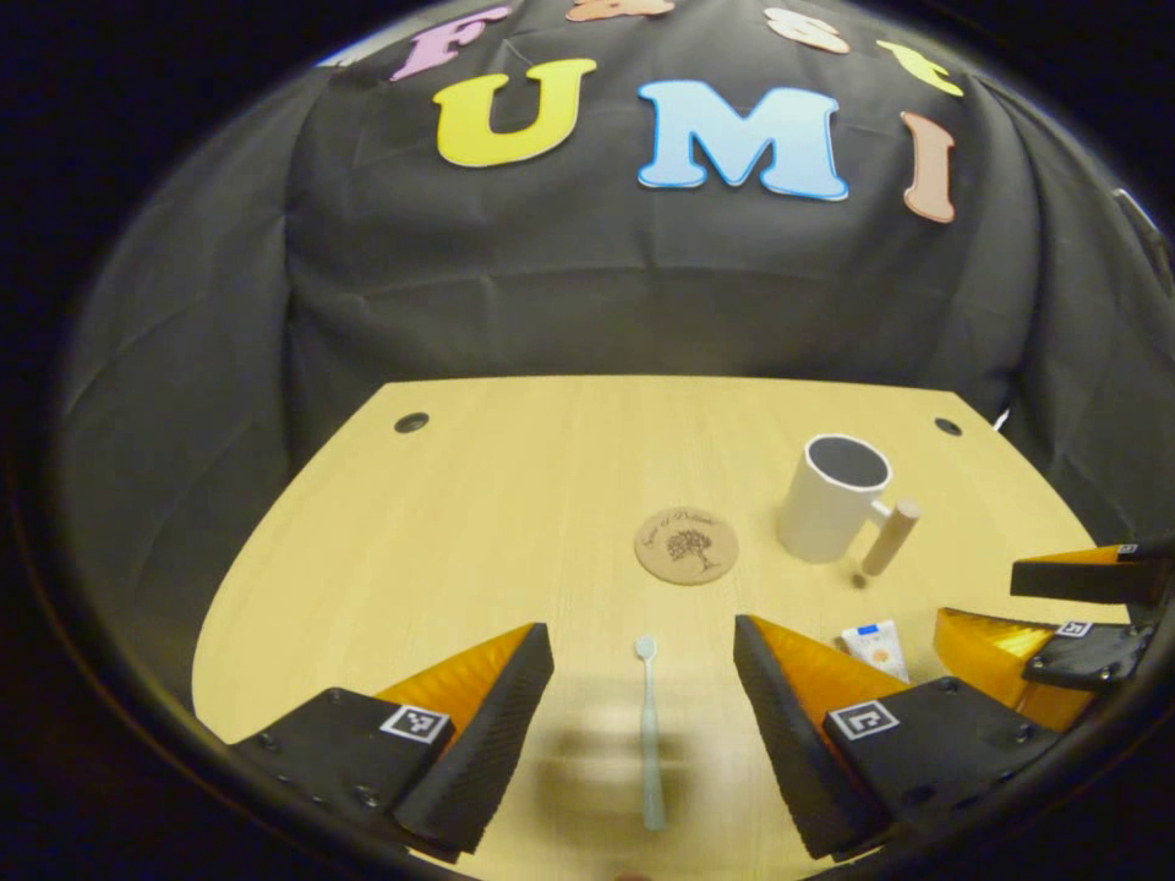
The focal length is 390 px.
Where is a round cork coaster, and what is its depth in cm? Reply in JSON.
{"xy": [684, 542], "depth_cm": 35.5}
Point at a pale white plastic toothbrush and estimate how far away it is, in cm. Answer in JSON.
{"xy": [646, 640], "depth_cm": 26.4}
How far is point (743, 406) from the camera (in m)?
0.620
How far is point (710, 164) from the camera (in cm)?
54.8
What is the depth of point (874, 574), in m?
0.294
